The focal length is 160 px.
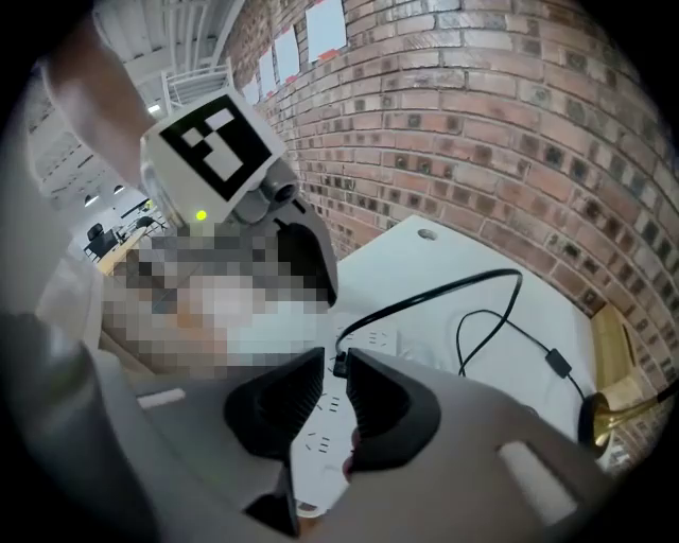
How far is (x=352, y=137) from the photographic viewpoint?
0.495m

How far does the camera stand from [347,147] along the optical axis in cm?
53.9

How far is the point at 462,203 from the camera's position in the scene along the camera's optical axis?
362mm

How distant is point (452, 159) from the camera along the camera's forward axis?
318mm

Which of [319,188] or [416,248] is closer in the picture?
[416,248]

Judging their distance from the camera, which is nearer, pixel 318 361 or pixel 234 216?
pixel 318 361

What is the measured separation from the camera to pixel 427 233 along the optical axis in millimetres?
411

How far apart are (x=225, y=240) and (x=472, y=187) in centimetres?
52.2

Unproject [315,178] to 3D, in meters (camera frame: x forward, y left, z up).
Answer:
(0.783, 0.122, 0.485)

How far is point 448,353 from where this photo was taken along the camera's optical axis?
7.50 inches

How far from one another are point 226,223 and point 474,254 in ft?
1.623

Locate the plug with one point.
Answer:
(342, 365)

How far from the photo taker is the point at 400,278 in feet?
0.993

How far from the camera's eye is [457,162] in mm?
313

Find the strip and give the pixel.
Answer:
(317, 447)

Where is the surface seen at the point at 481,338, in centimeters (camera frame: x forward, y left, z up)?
(19.5, -22.9, -11.1)

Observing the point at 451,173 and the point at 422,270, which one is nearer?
the point at 422,270

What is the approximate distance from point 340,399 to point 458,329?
0.206m

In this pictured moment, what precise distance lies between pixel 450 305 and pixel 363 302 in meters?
0.157
